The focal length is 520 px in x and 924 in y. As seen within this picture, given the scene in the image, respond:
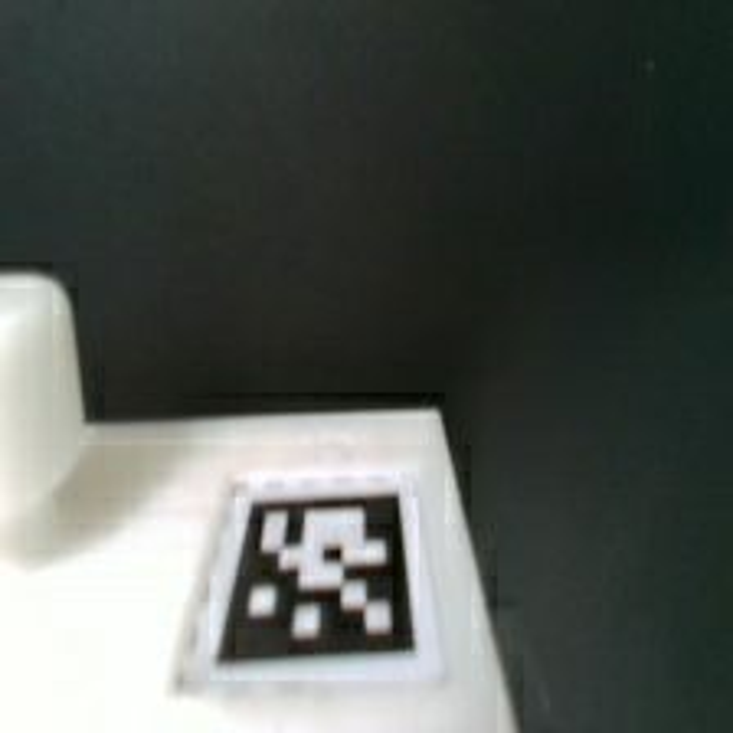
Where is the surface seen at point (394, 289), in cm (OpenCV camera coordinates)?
(0.4, -0.8, 9.7)

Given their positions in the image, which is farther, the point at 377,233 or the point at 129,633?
the point at 377,233

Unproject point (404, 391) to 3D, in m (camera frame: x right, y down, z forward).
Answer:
(0.006, 0.003, 0.101)

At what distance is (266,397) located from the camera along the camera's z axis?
0.100m

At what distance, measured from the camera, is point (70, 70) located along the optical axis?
0.293ft

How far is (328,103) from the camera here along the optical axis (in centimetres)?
9.2

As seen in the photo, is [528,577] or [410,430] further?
[528,577]

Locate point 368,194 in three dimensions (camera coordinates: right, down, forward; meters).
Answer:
(-0.001, -0.017, 0.095)

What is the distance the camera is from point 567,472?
0.105m

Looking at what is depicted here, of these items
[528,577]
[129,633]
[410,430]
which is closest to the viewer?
[129,633]

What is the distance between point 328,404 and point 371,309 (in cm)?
1.4

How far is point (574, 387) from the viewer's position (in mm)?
102

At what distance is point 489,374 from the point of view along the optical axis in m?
0.101

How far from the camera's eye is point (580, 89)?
0.093 metres

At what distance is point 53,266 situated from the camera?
9.4cm

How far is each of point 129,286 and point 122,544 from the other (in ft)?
0.123

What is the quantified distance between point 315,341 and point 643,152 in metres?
0.064

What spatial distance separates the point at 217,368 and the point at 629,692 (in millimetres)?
95

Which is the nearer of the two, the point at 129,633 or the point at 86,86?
the point at 129,633

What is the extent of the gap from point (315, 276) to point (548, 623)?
2.51 inches

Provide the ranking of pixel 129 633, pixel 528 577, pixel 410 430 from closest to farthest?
1. pixel 129 633
2. pixel 410 430
3. pixel 528 577

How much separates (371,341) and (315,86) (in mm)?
28

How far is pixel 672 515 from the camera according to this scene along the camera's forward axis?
107 millimetres
